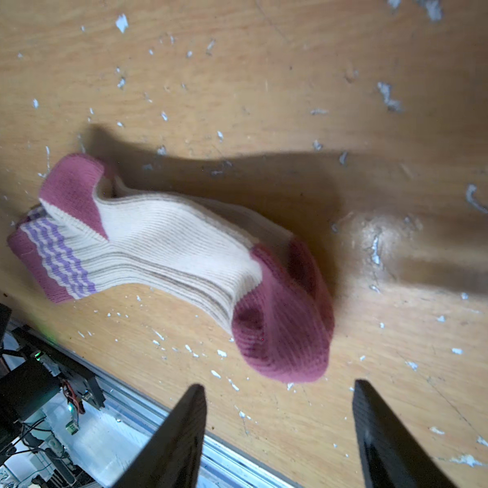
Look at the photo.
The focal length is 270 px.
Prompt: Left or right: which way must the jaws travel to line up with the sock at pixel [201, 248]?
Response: left

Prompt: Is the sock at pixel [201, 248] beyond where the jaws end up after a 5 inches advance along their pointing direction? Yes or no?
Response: no

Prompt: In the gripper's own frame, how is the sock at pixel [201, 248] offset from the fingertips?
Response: 1.4 inches to the left; 0.9 inches up; 2.3 inches forward

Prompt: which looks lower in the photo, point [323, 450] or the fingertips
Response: point [323, 450]

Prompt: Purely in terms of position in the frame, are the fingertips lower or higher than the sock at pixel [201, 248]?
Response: lower

